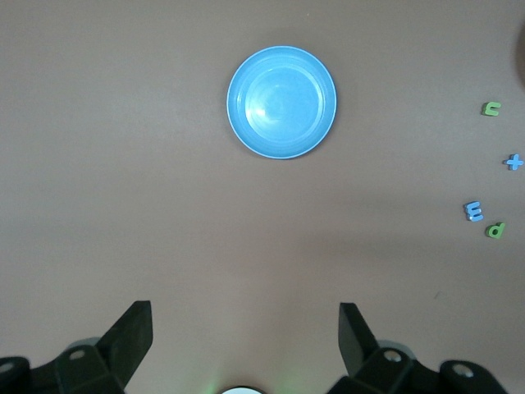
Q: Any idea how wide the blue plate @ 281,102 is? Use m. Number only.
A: 0.200
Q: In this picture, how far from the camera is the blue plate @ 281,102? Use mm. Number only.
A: 593
